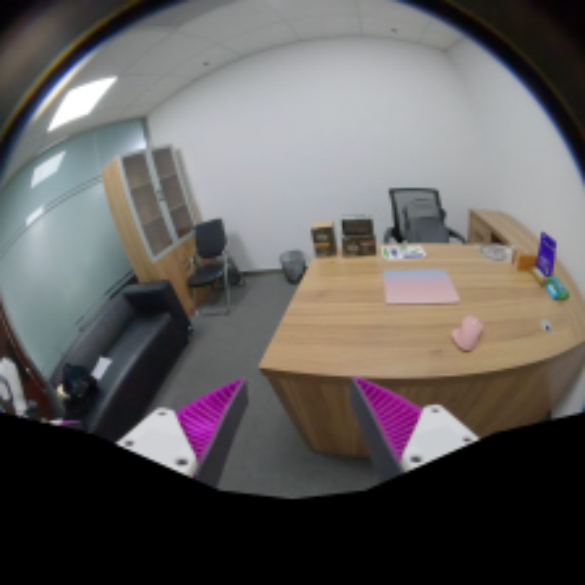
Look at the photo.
Prompt: distance from camera to the wooden cabinet seen at 158,210 (feet)?
Response: Looks like 6.2 ft.

Prompt: More than 3 ft between the camera and the black office chair seen at 416,215? (yes/no)
Response: yes

Prompt: I'm trying to figure out if the mouse seen at 468,332 or the black sofa seen at 118,353 is closer to the camera. Which?
Response: Closer: the mouse

Prompt: Which of these two is further from the camera: the spot at pixel 129,361, the wooden desk seen at 366,327?
Response: The spot at pixel 129,361, by depth.

Prompt: From where the camera stands, is the spot at pixel 155,265 or the pink flat mat seen at 421,288 closer?
Response: The pink flat mat seen at 421,288 is nearer the lens.

